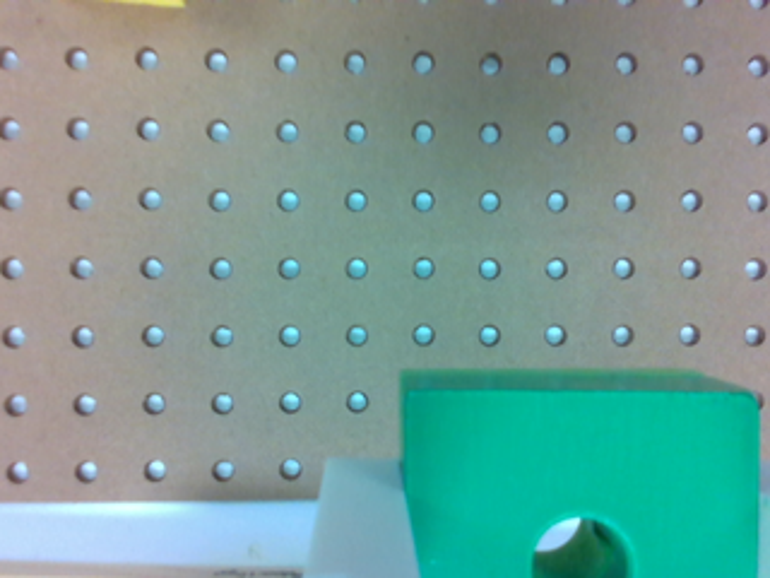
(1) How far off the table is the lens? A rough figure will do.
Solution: approximately 11 inches
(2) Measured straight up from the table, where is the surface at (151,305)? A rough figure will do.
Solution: approximately 0 inches
